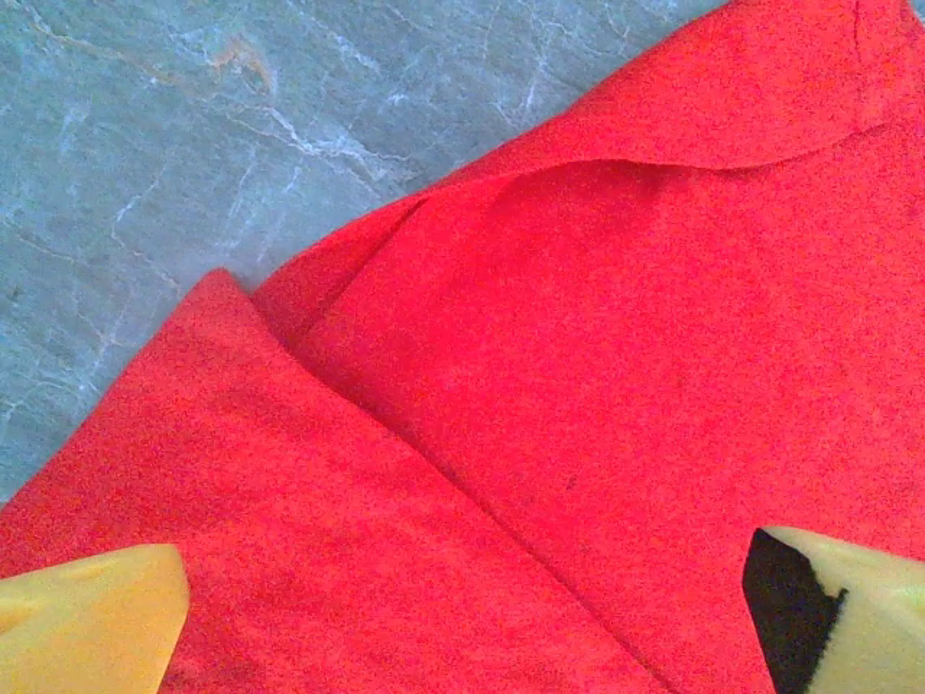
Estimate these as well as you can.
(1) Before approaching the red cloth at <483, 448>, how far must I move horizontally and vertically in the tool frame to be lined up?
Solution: right by 0.6 centimeters, down by 3.5 centimeters
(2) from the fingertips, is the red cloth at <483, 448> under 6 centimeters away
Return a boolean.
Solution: false
